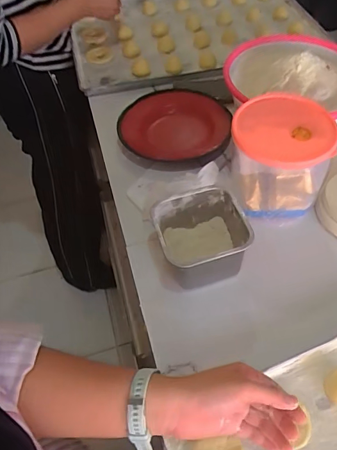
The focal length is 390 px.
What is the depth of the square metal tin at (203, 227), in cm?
54.4
